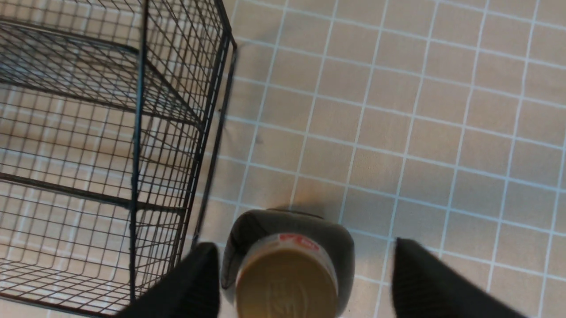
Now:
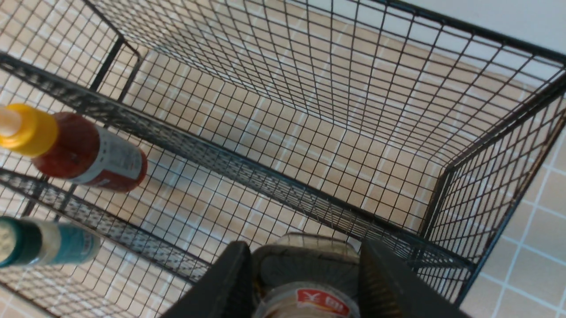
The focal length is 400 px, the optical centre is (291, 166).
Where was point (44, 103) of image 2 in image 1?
out of view
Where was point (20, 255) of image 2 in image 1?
out of view
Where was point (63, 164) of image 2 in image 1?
out of view
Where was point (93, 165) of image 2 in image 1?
out of view
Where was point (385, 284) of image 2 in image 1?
on the gripper
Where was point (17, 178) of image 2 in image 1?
out of view
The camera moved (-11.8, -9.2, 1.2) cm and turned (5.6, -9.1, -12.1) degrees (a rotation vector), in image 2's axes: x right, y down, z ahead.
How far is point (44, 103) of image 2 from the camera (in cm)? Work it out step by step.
In image 1: out of view, so can't triangulate
Depth by eye ≈ 47.6 cm
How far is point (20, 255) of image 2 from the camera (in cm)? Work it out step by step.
In image 1: out of view, so can't triangulate
Depth by eye ≈ 29.5 cm
